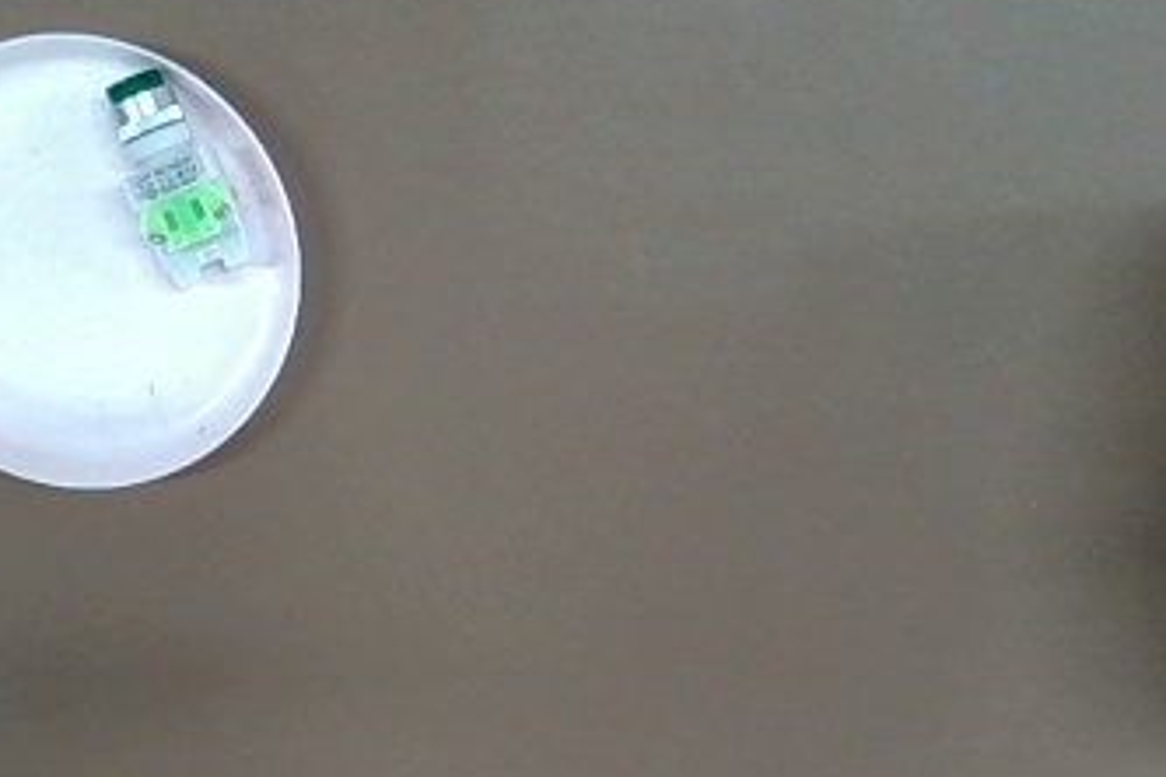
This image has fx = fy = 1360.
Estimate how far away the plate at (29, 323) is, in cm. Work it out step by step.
Physical span ≈ 18.4 cm
Opposite edges: (77, 36), (77, 488)
Apparent span = 488 - 36 = 452 px
Distance = focal length * physical span / apparent span = 1360 * 18.4 / 452 = 55.4 cm
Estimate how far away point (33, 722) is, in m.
0.630
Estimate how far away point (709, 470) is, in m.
0.590
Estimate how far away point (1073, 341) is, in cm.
57.1
